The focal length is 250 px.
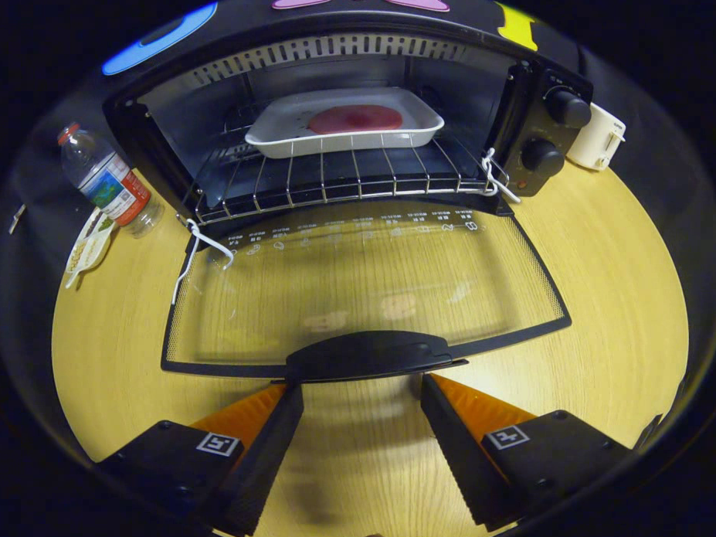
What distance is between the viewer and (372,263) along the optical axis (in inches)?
7.84

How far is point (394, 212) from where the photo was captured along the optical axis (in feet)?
0.75

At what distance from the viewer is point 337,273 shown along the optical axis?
0.20 m

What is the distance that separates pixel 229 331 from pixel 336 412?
106 millimetres

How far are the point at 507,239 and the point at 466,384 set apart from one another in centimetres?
15.5

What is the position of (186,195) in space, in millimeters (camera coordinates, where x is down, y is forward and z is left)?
(-69, 162, 137)

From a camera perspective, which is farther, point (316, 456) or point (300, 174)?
point (300, 174)

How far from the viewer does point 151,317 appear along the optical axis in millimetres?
181

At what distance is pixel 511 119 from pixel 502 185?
0.07 metres

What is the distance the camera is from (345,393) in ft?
0.48

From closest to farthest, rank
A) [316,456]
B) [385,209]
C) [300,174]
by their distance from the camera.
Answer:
[316,456] < [300,174] < [385,209]

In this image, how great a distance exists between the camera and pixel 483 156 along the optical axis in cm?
17.3

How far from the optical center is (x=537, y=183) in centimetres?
19.4

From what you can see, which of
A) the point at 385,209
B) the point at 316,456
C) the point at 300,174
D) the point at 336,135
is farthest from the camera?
the point at 385,209

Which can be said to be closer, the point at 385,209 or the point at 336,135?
the point at 336,135

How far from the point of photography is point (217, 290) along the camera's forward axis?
0.632 ft

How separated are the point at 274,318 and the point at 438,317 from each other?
0.12 metres

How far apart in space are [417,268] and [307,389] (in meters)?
0.13

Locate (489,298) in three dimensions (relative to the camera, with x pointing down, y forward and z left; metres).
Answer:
(0.026, 0.178, -0.102)

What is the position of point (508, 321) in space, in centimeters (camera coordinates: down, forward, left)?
(4.5, 16.6, -11.6)

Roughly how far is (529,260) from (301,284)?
0.20 metres

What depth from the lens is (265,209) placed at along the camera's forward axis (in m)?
0.19
